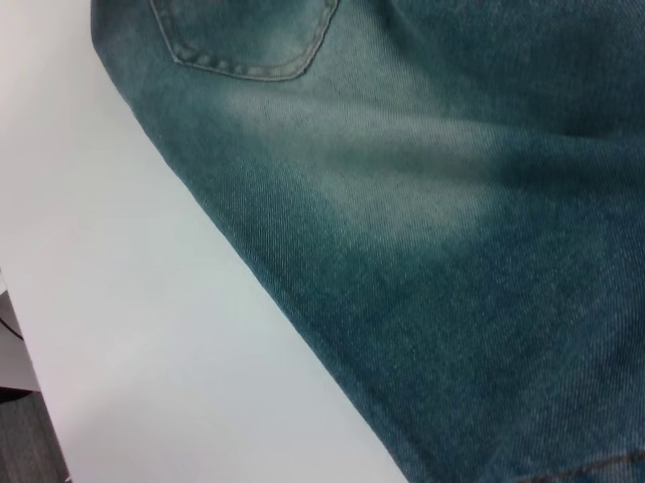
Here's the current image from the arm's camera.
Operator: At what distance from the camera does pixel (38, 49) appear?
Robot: Roughly 38.9 centimetres.
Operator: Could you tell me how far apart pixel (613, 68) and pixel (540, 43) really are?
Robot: That's roughly 2.7 centimetres.
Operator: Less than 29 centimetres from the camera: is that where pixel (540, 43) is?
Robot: Yes
